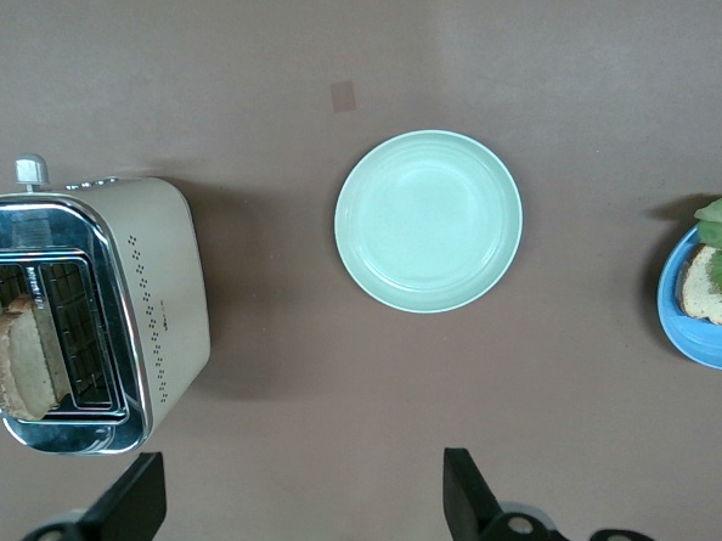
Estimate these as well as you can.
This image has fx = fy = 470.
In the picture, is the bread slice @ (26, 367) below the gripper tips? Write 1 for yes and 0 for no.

0.

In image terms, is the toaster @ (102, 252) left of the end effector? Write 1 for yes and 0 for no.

1

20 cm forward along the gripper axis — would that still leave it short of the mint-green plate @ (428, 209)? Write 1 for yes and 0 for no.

1

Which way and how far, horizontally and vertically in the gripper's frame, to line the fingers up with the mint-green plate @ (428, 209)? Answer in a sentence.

The alignment correction needed for the mint-green plate @ (428, 209) in the end effector's frame is 11.1 cm right and 11.1 cm up.

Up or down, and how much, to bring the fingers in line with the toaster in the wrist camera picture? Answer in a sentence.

To bring the jaws onto the toaster vertically in the wrist view, the gripper should travel 6.7 cm up.

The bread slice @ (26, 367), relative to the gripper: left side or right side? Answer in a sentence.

Measured against the claw, the bread slice @ (26, 367) lies left.

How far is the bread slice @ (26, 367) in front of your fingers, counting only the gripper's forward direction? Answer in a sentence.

Along where the gripper points, the separation between its tips and the bread slice @ (26, 367) is 22.6 cm.

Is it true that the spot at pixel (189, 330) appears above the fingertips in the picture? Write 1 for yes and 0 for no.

1.

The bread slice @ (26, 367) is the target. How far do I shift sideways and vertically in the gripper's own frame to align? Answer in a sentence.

The in-plane displacement from the gripper axis to the bread slice @ (26, 367) amounts to 25.1 cm left and 3.0 cm down.

